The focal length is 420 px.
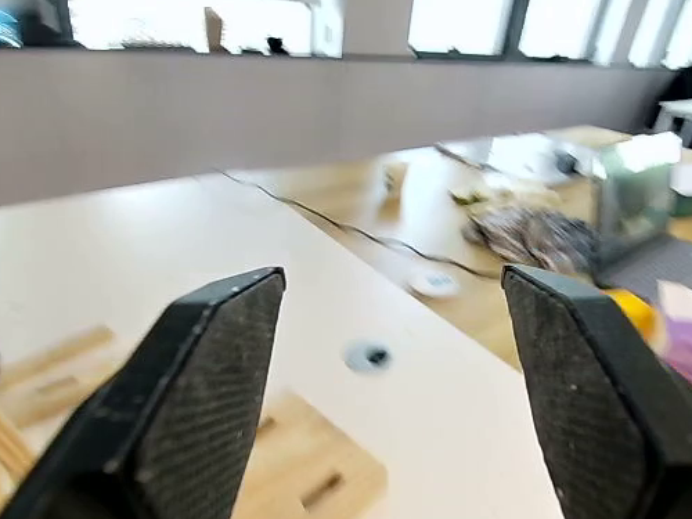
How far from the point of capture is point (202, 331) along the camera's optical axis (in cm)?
6.8

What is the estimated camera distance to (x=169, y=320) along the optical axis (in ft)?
0.235

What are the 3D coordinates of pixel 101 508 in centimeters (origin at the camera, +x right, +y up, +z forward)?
(-3.0, -3.1, 5.5)

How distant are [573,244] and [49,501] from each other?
0.857 m

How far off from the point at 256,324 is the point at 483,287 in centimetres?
63.6

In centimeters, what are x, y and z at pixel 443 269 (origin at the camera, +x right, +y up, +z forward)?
(17.1, -1.7, 72.1)

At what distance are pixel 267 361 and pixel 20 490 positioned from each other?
49 millimetres

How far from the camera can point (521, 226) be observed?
78.9 centimetres

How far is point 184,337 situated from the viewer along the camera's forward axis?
0.067 metres

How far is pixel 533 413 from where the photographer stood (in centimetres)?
8.3

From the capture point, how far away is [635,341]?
0.196 feet

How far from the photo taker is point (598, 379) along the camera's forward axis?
0.057 meters

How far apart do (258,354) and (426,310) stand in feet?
1.752

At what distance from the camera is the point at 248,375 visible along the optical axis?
0.279ft

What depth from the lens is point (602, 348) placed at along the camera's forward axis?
59 millimetres

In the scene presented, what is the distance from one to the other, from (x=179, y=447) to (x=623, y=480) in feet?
0.203

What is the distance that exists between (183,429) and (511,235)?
2.586 feet

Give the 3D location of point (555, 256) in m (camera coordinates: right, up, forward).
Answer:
(0.386, 0.005, 0.742)
